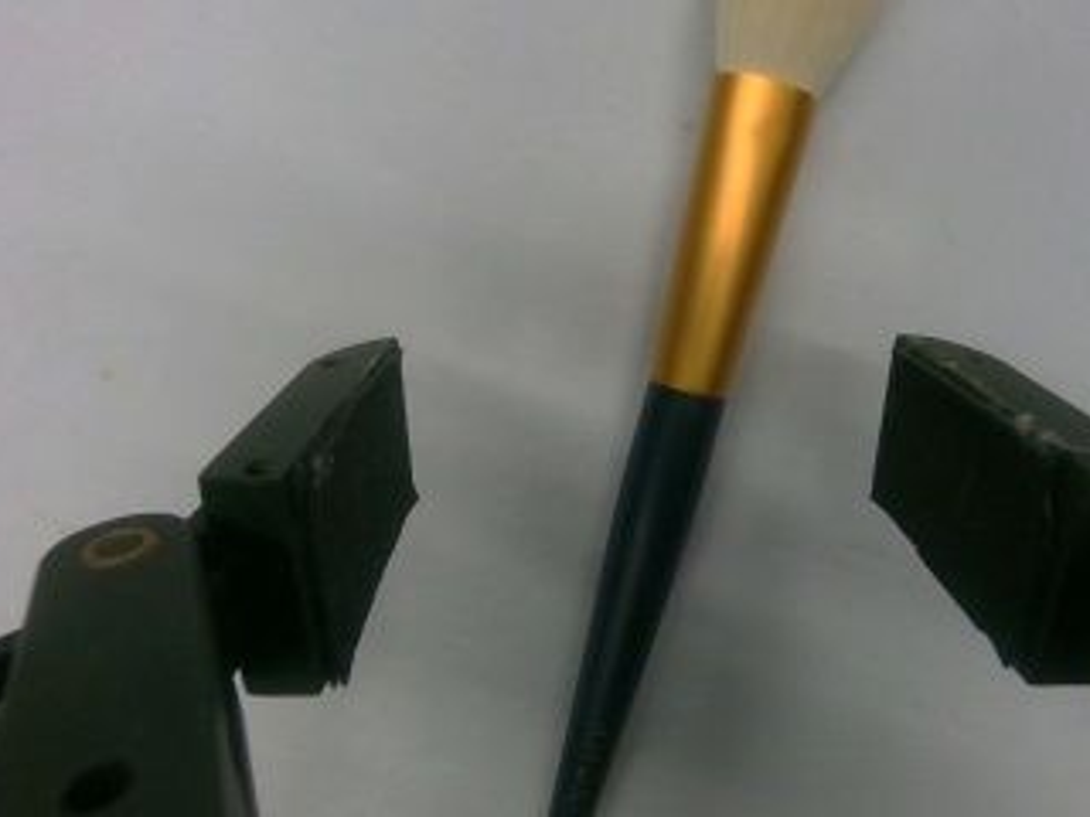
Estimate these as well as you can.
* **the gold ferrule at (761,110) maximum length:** 4.6 cm.
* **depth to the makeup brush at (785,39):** 10.3 cm.
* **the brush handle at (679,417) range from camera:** 11.3 cm.
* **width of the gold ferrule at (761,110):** 1.4 cm.
